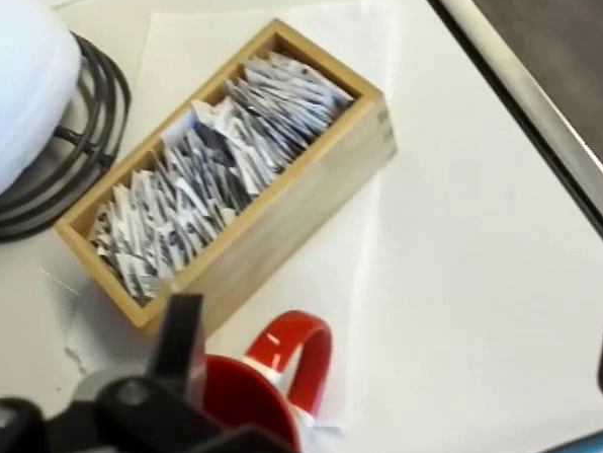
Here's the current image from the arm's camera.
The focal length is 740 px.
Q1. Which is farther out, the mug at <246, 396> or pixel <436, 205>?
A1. pixel <436, 205>

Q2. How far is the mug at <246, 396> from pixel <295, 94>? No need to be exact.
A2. around 17 centimeters

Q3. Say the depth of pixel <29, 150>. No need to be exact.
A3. around 46 centimeters

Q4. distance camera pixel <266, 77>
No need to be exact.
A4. around 42 centimeters

